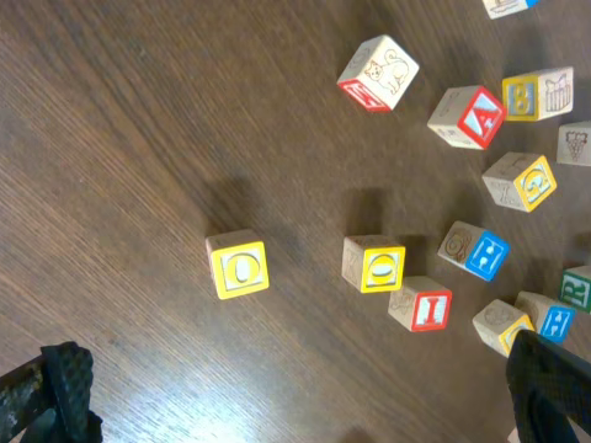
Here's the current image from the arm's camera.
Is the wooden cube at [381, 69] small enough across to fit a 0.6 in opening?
no
